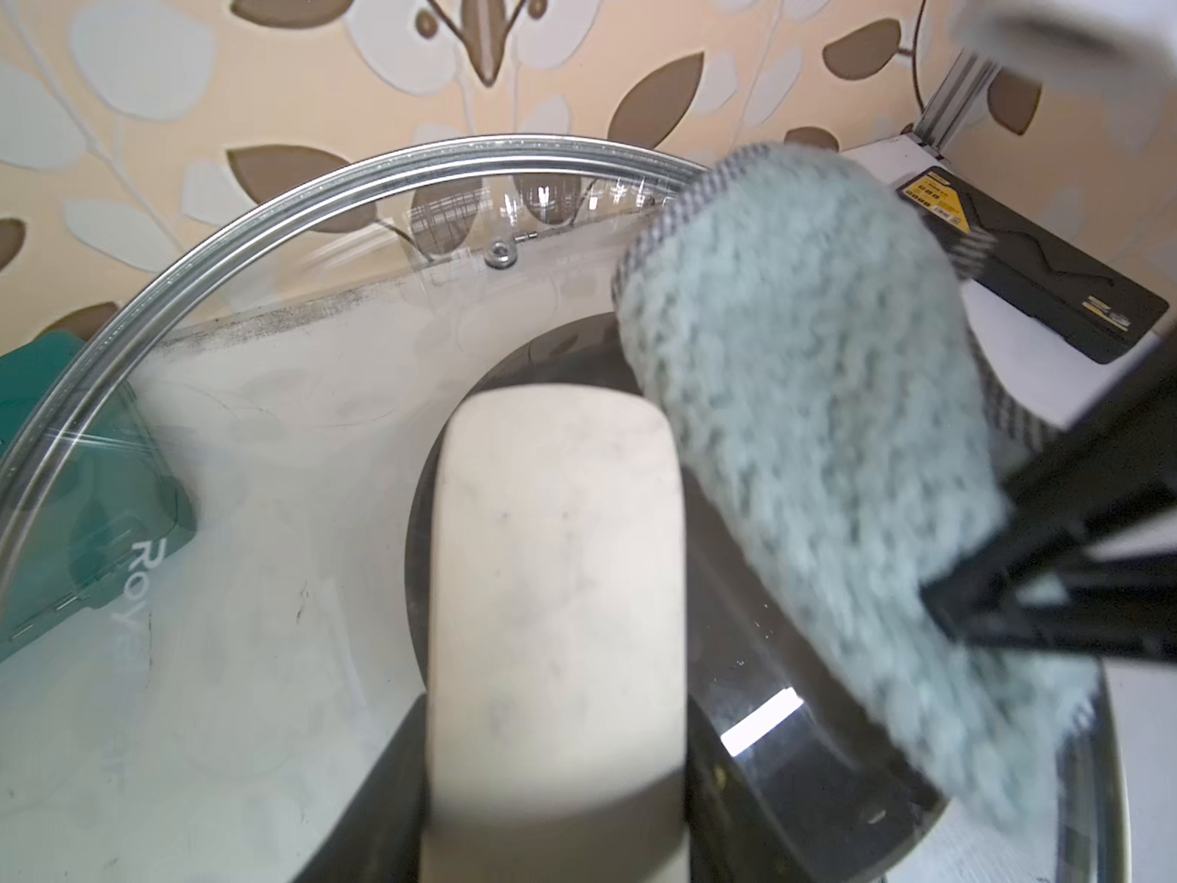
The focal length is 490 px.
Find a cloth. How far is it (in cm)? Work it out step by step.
Position in the image: (809, 420)
Edges: (751, 568), (992, 437)
Span in pixels = sqrt((992 - 751)^2 + (568 - 437)^2) = 274 px
Physical span ≈ 6.4 cm
Depth = focal length * physical span / span in pixels = 490 * 6.4 / 274 = 11.4 cm
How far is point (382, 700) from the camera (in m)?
0.308
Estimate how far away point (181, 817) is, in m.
0.277
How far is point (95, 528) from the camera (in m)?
0.303
